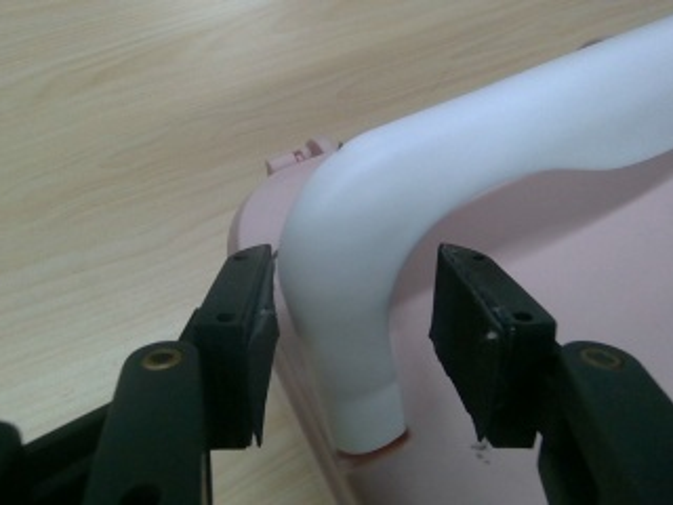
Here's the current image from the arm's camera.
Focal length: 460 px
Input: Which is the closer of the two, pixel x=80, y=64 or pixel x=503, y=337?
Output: pixel x=503, y=337
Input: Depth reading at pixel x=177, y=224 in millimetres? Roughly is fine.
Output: 274 mm
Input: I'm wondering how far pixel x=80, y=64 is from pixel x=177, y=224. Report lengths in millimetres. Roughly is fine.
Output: 132 mm
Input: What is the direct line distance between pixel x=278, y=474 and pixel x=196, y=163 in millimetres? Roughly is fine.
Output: 192 mm
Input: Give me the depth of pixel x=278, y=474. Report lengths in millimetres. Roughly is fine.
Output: 244 mm
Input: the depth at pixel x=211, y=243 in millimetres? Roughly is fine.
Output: 275 mm
